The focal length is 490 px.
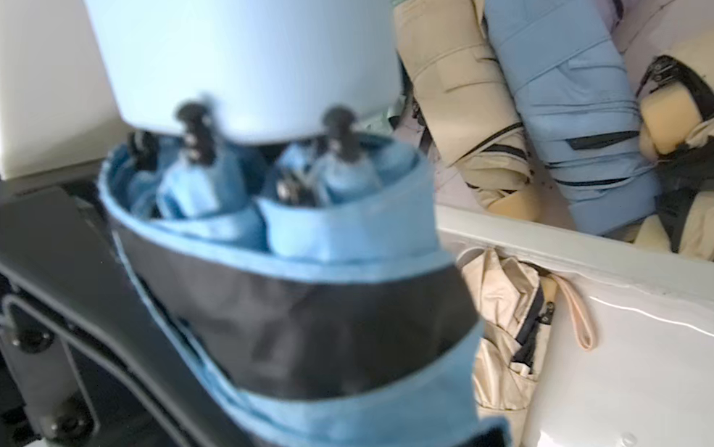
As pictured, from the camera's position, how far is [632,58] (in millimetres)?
322

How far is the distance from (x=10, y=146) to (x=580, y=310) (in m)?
0.310

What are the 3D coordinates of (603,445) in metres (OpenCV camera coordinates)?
(0.164, 0.137, 0.302)

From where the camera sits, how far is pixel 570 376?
0.319 metres

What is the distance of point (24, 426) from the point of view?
13.0 centimetres

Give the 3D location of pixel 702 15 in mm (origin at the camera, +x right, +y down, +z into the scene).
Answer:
(216, -120, 297)

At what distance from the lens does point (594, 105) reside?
280 mm

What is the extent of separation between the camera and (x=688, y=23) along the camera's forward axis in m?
0.301

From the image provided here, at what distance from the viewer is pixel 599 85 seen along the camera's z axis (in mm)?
278

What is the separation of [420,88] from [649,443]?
0.256m

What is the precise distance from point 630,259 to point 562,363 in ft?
0.556

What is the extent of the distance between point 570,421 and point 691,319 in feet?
0.324

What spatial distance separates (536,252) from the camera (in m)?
0.204

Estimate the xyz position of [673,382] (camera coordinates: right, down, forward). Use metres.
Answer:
(0.196, 0.092, 0.281)

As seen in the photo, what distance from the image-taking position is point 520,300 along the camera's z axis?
30.7 centimetres

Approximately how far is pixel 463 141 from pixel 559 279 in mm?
109

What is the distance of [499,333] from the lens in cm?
30.8

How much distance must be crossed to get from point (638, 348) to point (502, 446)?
27.2 cm
